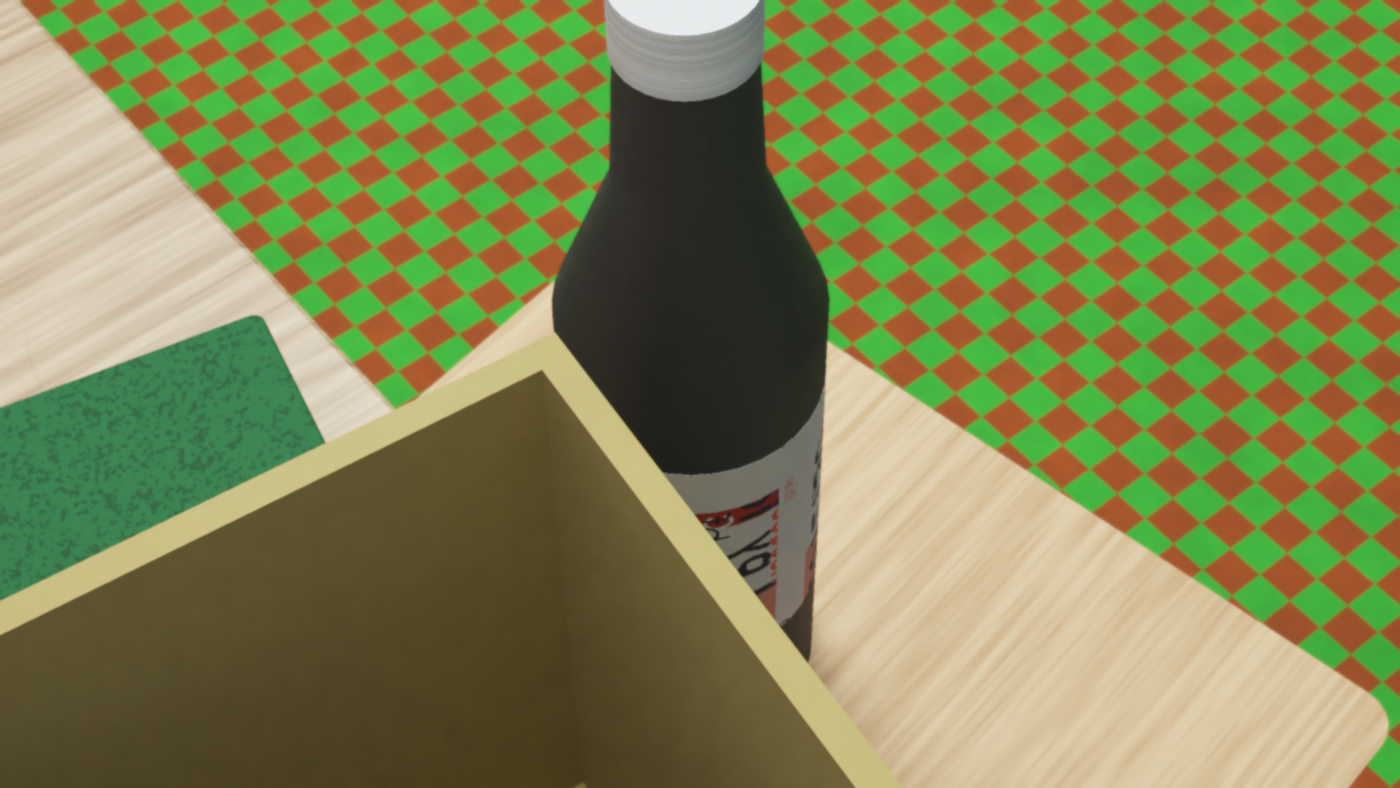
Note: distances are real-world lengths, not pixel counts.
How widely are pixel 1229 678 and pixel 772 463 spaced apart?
0.537ft

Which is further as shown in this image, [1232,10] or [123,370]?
[1232,10]

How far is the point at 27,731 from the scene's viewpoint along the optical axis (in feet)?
1.492

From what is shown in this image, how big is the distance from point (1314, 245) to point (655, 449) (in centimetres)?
122.8

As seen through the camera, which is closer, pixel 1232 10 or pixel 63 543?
pixel 63 543

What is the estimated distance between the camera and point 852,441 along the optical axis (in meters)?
0.665

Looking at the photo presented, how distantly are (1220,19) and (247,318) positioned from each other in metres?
1.282

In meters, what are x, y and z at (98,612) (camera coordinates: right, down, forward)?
(-0.110, 0.040, 0.441)

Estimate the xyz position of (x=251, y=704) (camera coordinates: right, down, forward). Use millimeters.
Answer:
(-92, 63, 491)

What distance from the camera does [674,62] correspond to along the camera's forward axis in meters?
0.440

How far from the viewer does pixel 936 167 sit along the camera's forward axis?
170.2cm

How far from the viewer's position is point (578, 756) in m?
0.587

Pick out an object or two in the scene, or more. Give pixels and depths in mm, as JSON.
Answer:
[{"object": "bottle", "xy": [706, 293], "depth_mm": 484}]

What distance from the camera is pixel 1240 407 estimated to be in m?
1.571

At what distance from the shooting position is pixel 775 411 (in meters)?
0.509

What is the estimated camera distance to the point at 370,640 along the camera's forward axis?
499 mm

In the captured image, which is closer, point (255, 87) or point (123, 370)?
point (123, 370)

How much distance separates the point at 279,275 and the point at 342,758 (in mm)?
1152
